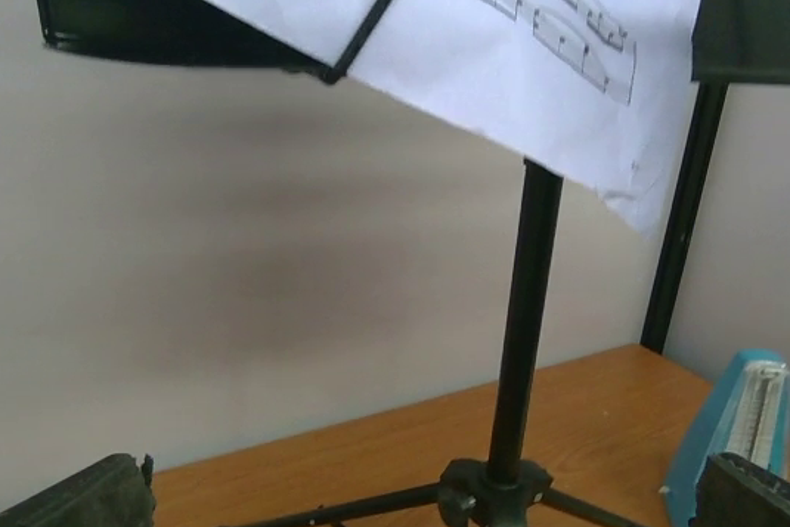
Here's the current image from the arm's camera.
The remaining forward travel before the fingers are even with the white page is 10.4 centimeters.
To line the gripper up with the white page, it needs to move 3.3 centimeters to the right.
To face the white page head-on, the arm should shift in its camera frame up.
